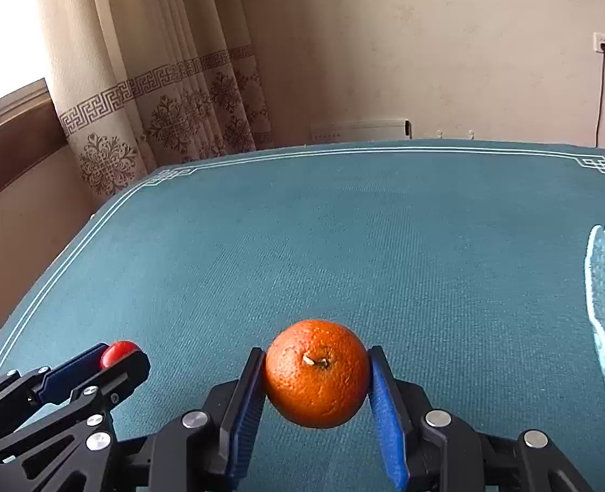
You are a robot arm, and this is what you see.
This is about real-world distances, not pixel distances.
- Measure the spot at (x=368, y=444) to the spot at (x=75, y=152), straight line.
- Best guess: 71.2 cm.
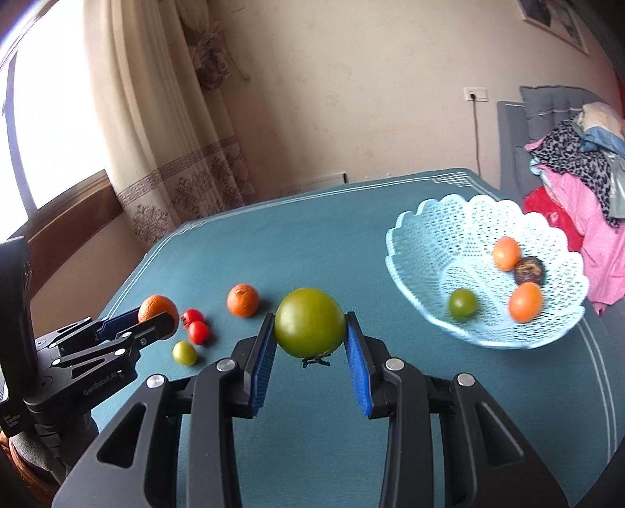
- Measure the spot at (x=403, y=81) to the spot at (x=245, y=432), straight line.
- Best guess: 157.8 cm.
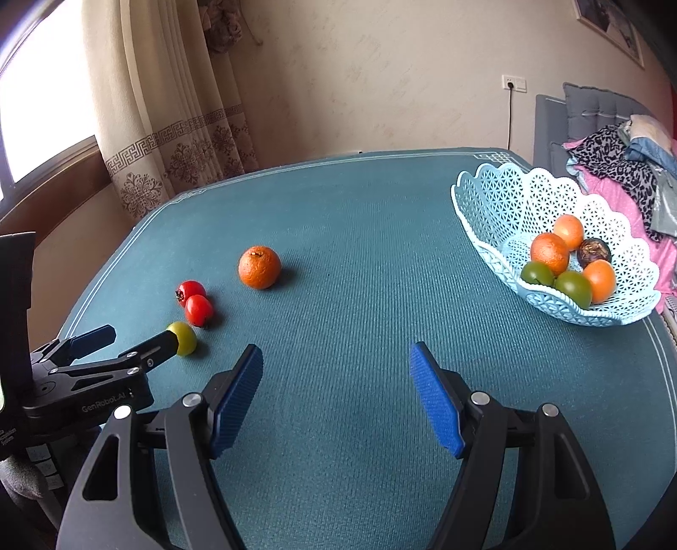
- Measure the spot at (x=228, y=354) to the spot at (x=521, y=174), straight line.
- Best guess: 34.2 cm.
